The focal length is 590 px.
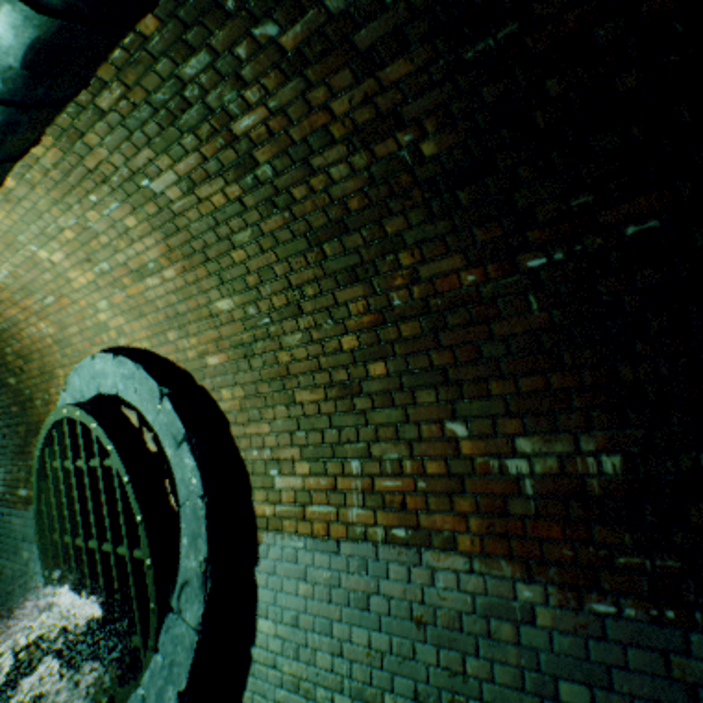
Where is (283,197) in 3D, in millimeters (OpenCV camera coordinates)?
(-390, -897, 3322)

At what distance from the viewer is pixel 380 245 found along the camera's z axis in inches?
124

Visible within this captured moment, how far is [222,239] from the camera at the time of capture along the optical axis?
151 inches

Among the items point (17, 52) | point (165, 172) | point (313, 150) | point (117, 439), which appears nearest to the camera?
point (17, 52)

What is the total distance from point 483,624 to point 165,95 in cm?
313

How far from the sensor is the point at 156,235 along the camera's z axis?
4.16 metres

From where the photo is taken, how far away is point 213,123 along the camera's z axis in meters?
3.13

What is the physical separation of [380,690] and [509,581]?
1070 millimetres

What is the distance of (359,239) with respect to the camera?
321 centimetres

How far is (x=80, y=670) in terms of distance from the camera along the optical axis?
5622mm

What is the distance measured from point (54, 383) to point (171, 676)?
3.81 metres

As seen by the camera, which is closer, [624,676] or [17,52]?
[17,52]

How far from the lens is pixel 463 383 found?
307cm

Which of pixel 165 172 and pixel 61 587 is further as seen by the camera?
pixel 61 587

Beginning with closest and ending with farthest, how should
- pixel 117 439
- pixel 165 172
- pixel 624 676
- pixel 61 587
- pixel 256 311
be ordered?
pixel 624 676 → pixel 165 172 → pixel 256 311 → pixel 117 439 → pixel 61 587

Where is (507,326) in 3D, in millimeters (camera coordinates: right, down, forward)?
(741, -131, 2842)

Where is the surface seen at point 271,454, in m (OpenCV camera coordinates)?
(-0.57, 0.70, 4.20)

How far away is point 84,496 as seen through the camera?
214 inches

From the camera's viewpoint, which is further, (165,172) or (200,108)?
(165,172)

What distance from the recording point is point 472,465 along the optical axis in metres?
3.05

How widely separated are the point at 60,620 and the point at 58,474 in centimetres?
139

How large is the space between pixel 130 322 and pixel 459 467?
3316mm

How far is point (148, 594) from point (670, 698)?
3.56m
